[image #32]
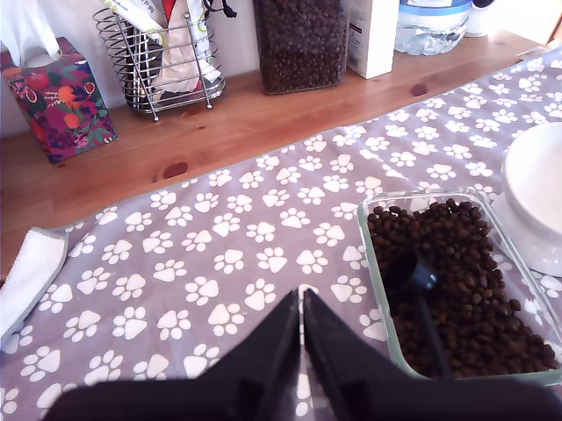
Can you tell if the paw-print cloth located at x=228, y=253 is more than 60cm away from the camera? no
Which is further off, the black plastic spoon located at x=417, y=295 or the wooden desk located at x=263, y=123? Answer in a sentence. For the black plastic spoon located at x=417, y=295 versus the wooden desk located at x=263, y=123, the deeper object is the wooden desk.
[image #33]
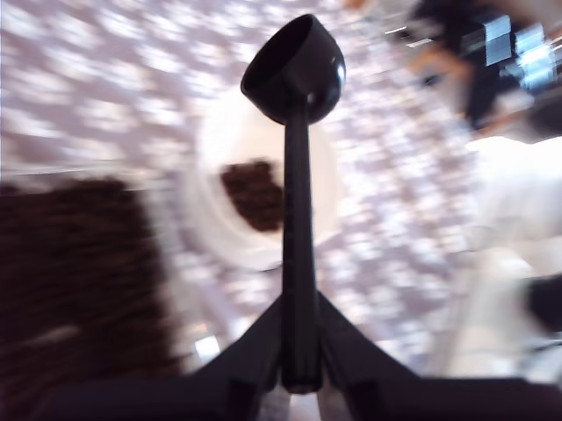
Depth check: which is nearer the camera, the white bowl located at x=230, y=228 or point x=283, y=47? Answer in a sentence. Between the white bowl located at x=230, y=228 and point x=283, y=47, the one more in the foreground is point x=283, y=47.
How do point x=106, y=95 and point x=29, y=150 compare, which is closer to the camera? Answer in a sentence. Out of point x=106, y=95 and point x=29, y=150, closest to the camera is point x=29, y=150.
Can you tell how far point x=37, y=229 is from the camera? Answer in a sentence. Point x=37, y=229 sits 21.8cm from the camera.
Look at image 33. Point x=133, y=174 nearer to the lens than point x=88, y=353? no
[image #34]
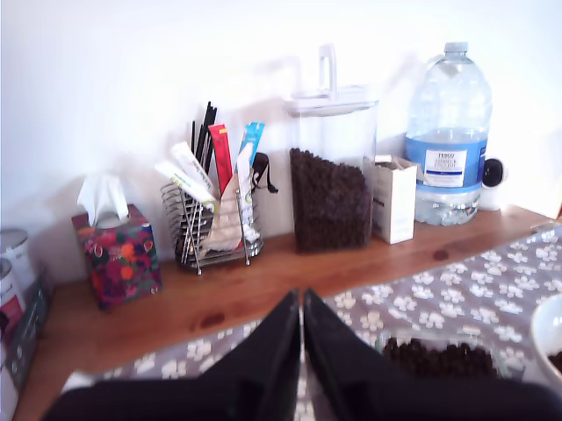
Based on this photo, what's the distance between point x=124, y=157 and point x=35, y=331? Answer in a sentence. Measured in 3D, the distance from point x=124, y=157 to point x=35, y=331 is 28.7cm.
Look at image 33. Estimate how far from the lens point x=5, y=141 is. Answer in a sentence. The estimated depth of point x=5, y=141 from the camera is 26.6cm.
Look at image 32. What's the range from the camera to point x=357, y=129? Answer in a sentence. Point x=357, y=129 lies at roughly 57.3cm from the camera.
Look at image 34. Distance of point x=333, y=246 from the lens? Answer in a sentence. In camera coordinates, point x=333, y=246 has a depth of 73.3cm.
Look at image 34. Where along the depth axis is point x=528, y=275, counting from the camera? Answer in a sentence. Point x=528, y=275 appears at a camera distance of 61.9cm.
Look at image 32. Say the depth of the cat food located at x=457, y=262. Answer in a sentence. In camera coordinates, the cat food located at x=457, y=262 has a depth of 34.8cm.
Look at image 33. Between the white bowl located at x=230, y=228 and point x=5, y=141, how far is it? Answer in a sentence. From point x=5, y=141 to the white bowl located at x=230, y=228 it is 16.0cm.
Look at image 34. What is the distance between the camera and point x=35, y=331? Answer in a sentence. Seen from the camera, point x=35, y=331 lies at a depth of 54.6cm.
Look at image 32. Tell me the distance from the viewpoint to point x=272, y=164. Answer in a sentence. Point x=272, y=164 lies at roughly 52.6cm from the camera.
